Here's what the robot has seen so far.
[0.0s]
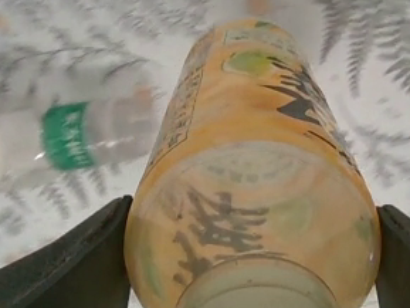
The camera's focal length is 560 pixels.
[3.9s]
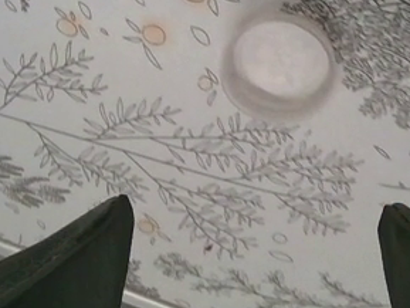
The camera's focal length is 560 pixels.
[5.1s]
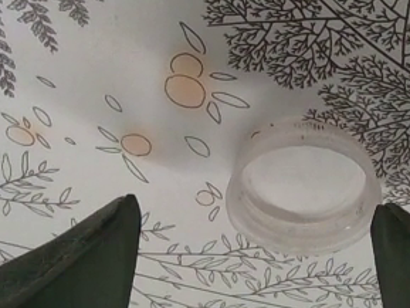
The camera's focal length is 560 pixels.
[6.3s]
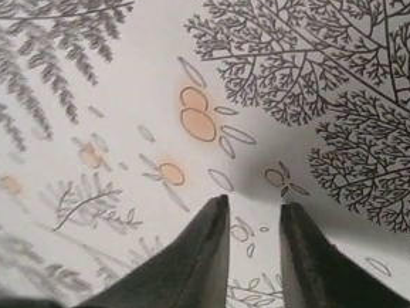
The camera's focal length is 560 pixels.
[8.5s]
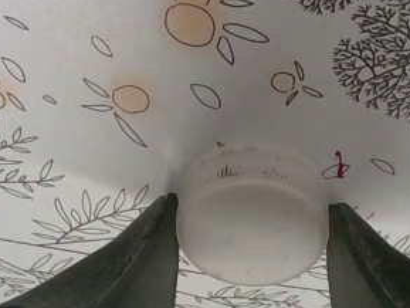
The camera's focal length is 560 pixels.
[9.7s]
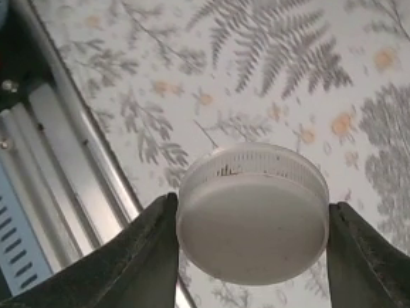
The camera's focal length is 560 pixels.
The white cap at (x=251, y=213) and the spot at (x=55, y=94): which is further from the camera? The spot at (x=55, y=94)
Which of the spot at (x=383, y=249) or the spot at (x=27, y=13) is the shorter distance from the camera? The spot at (x=383, y=249)
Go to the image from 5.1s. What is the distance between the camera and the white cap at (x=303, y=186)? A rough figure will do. Around 158 mm
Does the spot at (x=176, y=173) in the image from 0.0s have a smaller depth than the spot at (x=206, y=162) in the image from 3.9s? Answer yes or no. Yes
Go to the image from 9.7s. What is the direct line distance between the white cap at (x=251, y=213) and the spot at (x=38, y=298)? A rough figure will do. Around 66 mm
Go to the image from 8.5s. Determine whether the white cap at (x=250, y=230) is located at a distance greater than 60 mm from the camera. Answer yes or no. Yes
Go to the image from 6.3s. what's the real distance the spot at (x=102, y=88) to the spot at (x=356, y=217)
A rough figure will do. Around 79 mm
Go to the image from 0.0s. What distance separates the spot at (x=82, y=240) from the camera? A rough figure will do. Around 114 mm
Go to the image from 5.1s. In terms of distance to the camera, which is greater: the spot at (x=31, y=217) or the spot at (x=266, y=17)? The spot at (x=31, y=217)
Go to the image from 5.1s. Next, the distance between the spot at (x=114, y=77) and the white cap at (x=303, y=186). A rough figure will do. Around 60 mm
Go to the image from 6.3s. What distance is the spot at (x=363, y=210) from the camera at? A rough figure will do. Around 134 mm
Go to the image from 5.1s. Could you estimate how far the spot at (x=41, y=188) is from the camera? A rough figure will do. Around 178 mm
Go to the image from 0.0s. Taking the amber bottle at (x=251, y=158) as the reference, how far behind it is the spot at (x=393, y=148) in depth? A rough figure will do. Around 200 mm
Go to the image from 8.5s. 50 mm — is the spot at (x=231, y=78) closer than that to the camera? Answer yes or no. No
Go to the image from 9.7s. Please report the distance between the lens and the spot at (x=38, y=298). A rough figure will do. Around 84 mm
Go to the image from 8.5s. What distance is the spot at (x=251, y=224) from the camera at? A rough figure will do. Around 137 mm
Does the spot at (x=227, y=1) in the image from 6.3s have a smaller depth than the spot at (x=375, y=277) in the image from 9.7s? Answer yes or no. No
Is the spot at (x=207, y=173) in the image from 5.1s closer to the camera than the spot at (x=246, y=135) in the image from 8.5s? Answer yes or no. No
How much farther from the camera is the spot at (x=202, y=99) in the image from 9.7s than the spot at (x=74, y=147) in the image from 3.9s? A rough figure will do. 201 mm
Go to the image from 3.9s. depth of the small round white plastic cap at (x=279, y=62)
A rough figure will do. Around 204 mm
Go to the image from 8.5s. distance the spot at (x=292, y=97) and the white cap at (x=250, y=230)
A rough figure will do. Around 35 mm
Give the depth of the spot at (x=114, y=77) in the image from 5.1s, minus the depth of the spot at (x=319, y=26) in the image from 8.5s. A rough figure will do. 32 mm
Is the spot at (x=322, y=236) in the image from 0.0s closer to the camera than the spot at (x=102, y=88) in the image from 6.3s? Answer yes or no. Yes
